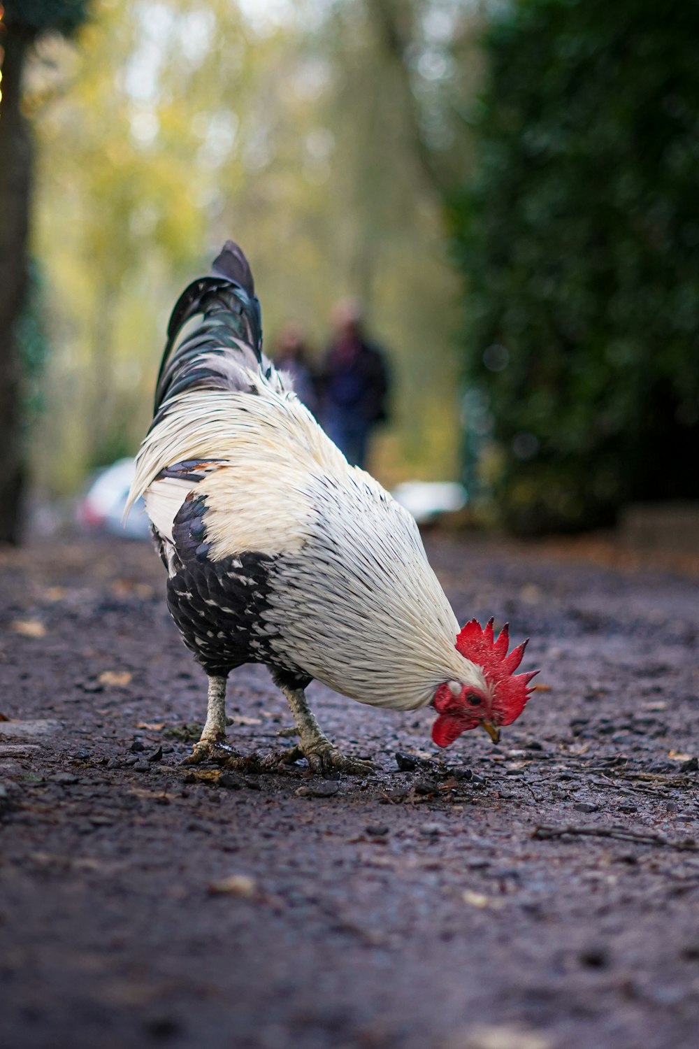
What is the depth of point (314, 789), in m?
3.66
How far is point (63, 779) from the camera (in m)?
3.46
